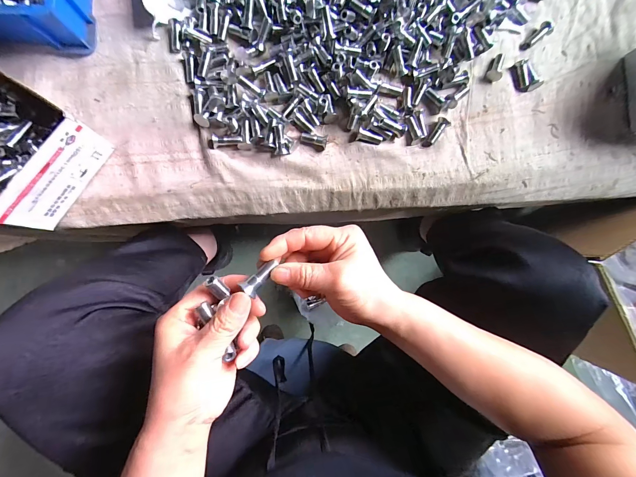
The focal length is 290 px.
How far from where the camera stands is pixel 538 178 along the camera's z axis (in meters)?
0.415

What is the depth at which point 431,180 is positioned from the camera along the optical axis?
15.65 inches

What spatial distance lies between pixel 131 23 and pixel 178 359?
42.8cm

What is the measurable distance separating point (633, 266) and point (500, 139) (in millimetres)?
436

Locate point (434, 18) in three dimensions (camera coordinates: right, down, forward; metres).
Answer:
(0.154, -0.290, 0.386)

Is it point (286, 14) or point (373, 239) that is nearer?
point (286, 14)

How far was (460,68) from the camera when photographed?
41.0 centimetres

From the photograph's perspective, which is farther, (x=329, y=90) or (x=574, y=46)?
(x=574, y=46)

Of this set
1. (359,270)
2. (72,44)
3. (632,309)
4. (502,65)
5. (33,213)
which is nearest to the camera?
(359,270)

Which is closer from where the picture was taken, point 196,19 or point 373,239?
point 196,19

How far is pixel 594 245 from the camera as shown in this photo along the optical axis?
0.657m

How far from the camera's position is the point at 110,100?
37.2cm

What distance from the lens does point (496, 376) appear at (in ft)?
0.783

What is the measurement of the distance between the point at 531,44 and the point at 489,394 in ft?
1.565

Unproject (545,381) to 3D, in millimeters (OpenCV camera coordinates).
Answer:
(187, 118, 240)

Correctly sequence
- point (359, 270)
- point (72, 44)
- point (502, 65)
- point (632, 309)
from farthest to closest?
point (632, 309) → point (502, 65) → point (72, 44) → point (359, 270)

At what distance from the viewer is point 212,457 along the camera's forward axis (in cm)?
31.9

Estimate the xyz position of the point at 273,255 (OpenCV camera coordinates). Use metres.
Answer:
(-0.036, 0.014, 0.235)

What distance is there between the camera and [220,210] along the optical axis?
386 millimetres

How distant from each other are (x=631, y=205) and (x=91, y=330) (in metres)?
0.855

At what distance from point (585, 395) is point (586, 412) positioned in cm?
1.7

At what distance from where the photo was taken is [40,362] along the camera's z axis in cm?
23.1

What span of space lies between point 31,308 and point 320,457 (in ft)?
0.995
